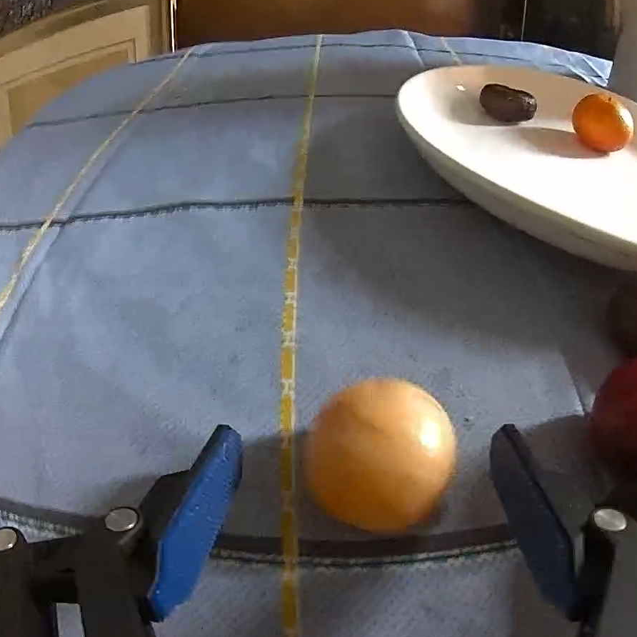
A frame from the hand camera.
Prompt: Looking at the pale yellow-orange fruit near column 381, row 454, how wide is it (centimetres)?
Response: approximately 3.9 centimetres

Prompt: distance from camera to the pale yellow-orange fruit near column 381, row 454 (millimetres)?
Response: approximately 103 millimetres

